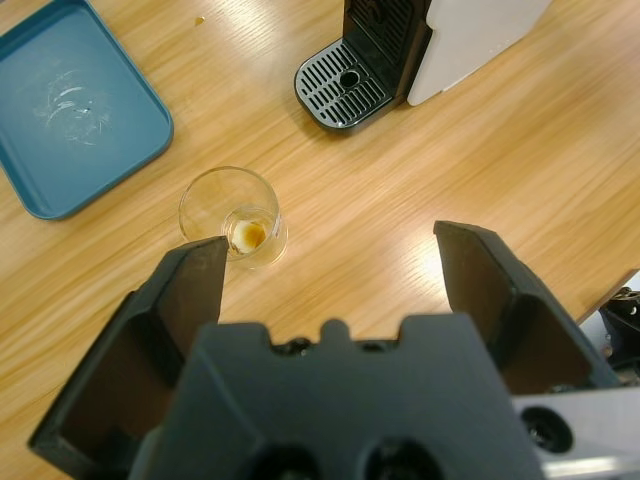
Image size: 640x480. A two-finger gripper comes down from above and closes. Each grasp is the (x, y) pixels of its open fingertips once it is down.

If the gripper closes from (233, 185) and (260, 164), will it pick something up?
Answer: No

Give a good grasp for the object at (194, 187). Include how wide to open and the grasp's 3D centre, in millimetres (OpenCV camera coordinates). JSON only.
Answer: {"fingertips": [[255, 206], [279, 182]], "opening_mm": 29, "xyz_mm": [-49, -54, 246]}

